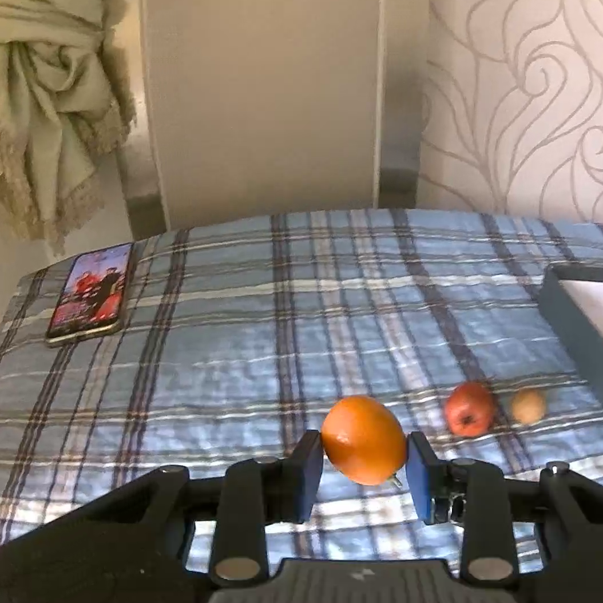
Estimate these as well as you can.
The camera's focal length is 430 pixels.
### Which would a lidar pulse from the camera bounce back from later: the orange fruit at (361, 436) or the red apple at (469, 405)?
The red apple

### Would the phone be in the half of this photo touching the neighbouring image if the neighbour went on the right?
No

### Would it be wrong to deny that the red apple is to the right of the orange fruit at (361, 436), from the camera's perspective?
Yes

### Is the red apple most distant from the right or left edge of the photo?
Left

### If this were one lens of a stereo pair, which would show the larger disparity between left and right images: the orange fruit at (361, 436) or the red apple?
The orange fruit

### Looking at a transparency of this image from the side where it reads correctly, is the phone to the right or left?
Left

